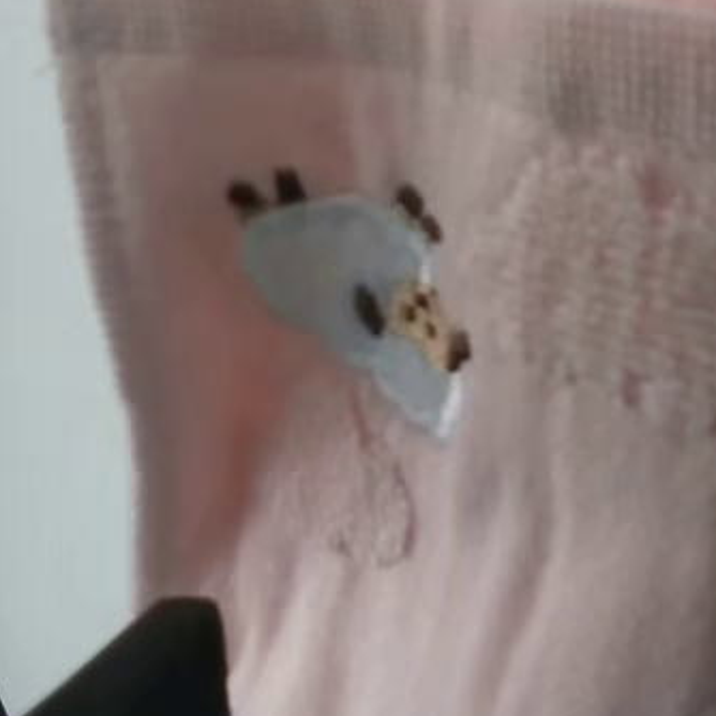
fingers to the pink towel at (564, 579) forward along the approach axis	1.0 in.
